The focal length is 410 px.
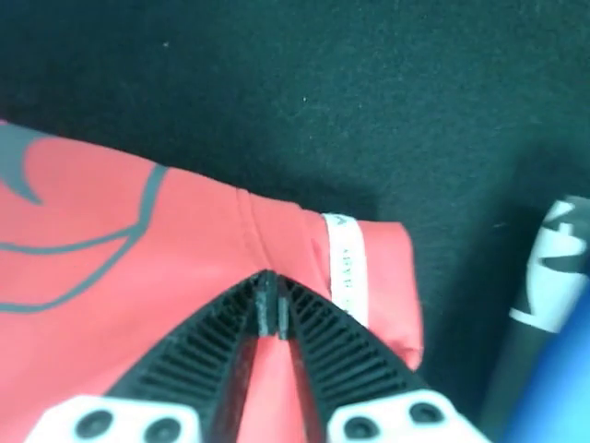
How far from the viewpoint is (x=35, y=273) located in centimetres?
13.7

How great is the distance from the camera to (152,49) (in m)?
0.148

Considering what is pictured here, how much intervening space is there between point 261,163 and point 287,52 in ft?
0.136

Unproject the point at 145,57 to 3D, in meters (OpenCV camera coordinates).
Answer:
(-0.058, -0.058, 0.148)

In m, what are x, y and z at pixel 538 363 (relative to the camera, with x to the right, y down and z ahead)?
(0.075, 0.046, 0.136)

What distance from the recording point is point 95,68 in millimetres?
146

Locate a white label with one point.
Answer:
(346, 268)

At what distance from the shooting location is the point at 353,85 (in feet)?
0.508

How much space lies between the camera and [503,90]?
0.160 metres

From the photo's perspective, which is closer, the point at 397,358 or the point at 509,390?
the point at 397,358

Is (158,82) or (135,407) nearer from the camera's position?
(135,407)

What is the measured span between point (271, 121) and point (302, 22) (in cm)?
3.7

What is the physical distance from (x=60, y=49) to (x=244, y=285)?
10.6 cm

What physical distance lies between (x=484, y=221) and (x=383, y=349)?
3.55 inches

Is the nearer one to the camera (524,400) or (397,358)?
(397,358)

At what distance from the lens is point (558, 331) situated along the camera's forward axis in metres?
0.134

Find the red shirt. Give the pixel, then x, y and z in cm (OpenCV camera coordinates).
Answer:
(112, 268), at (-6.5, 1.5, 13.8)

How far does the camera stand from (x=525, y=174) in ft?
0.536

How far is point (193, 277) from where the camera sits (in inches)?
5.44
